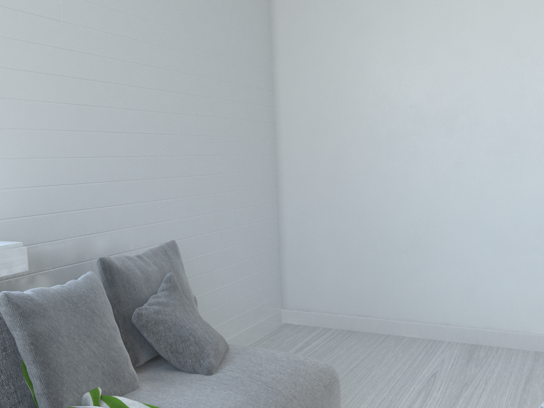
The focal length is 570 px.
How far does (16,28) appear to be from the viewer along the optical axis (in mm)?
2826

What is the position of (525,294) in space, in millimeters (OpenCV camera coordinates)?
(1964, 704, 4419)

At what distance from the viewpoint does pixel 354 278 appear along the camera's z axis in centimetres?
506

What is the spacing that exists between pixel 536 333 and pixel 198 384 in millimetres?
2996

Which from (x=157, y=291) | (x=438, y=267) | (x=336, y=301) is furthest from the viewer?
(x=336, y=301)

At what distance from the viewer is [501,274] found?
14.7 ft

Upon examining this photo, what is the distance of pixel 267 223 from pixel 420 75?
1827 millimetres

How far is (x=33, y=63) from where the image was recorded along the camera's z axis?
2.92 m

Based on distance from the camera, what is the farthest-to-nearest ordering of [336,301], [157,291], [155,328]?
[336,301] > [157,291] > [155,328]

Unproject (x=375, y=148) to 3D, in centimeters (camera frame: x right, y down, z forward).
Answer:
(88, -47, 487)

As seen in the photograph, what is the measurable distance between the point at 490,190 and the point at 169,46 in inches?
105

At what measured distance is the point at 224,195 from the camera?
4.55 metres

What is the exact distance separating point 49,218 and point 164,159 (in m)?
1.05

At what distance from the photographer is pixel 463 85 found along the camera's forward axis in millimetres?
4509

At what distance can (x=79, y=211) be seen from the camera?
3185mm

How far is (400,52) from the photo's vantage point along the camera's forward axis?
4.71 meters

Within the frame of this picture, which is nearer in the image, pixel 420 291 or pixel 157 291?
pixel 157 291

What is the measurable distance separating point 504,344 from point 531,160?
1.45m

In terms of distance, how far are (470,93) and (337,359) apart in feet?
7.61

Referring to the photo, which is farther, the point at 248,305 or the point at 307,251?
the point at 307,251

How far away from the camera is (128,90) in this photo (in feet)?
11.6

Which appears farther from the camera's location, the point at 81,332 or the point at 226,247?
the point at 226,247

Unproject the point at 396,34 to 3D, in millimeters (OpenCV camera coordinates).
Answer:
(1025, -1394, 4716)
